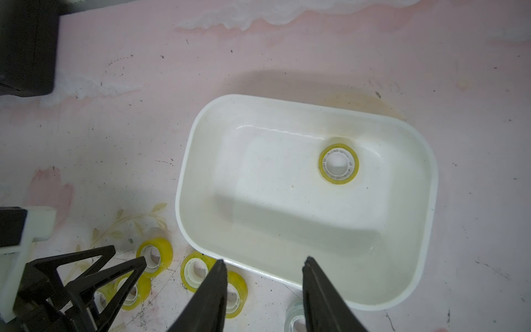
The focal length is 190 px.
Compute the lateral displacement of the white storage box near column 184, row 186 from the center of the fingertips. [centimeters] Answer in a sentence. In the left-right direction, the white storage box near column 184, row 186 is displaced from the claw by 10cm to the left.
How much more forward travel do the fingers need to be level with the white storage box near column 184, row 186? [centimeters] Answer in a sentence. Looking down the gripper's axis, the fingertips are behind the white storage box near column 184, row 186 by 13cm.
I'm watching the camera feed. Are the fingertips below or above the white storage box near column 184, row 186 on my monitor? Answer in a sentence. In the image, the fingertips are below the white storage box near column 184, row 186.
